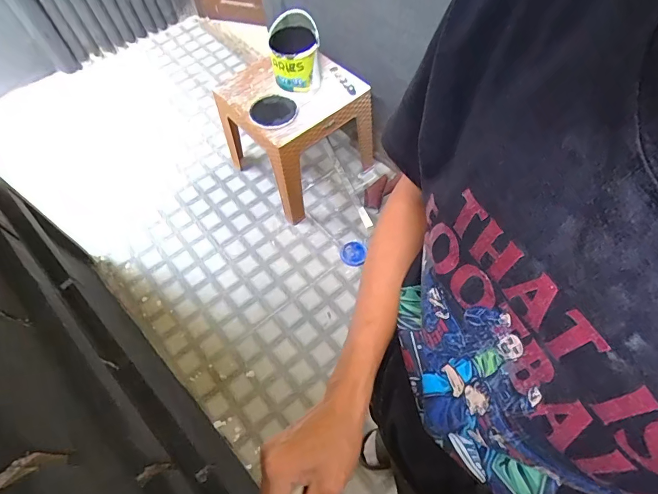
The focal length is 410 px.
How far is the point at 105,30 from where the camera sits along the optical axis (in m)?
2.08

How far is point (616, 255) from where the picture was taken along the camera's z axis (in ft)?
0.61

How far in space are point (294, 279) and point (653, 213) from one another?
1.54 metres

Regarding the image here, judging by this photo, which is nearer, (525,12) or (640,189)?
(640,189)

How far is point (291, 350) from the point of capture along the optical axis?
5.033 ft

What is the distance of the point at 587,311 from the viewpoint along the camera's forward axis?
0.21 meters

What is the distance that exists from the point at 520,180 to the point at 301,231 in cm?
159.6

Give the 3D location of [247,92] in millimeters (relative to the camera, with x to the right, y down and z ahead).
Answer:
(-328, -621, 1636)

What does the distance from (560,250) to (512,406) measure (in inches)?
4.74

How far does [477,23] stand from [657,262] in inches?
6.64

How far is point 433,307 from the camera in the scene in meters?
0.33

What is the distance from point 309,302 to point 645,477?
1444mm

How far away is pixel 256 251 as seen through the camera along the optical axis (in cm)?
174.9

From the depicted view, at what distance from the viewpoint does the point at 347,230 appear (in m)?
1.81

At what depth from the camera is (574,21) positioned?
0.20 meters

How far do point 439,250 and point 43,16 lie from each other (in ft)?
7.91

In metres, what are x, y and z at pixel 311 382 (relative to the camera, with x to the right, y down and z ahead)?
(-0.064, 0.483, 1.454)

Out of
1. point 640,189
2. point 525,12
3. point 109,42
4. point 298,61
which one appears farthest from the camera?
point 109,42

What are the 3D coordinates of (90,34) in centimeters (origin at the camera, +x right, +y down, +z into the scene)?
(-122.3, -109.2, 208.8)

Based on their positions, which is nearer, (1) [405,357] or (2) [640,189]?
(2) [640,189]

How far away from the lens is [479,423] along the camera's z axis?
0.983ft

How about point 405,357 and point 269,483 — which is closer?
point 269,483

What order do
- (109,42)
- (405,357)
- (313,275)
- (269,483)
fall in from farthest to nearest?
(109,42)
(313,275)
(405,357)
(269,483)
